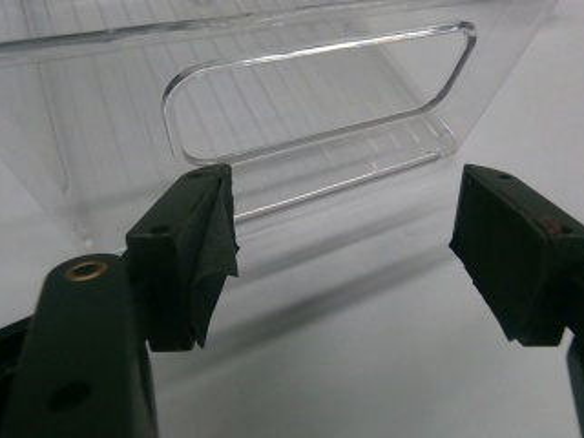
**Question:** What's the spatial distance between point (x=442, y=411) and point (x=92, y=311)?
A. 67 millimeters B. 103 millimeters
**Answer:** B

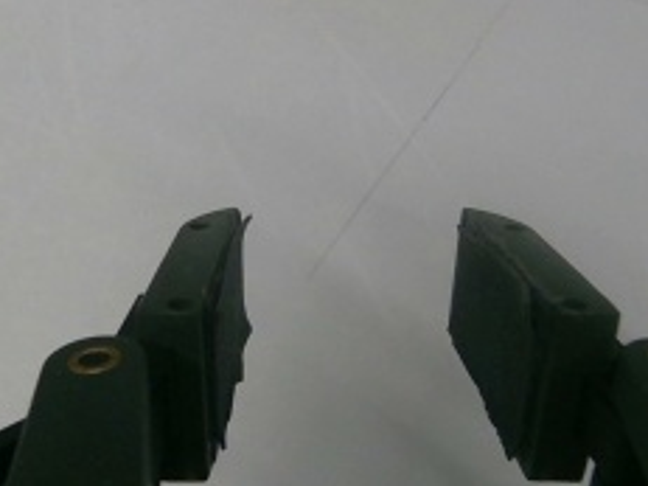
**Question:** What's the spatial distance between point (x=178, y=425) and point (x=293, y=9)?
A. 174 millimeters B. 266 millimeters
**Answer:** A

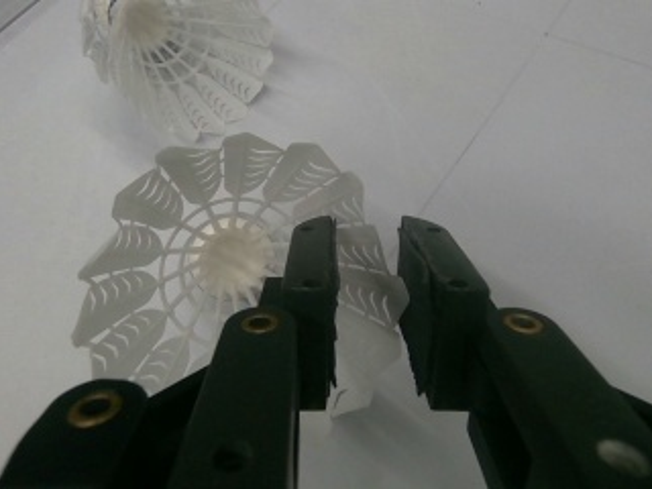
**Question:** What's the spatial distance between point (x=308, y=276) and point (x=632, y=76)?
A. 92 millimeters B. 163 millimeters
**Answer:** B

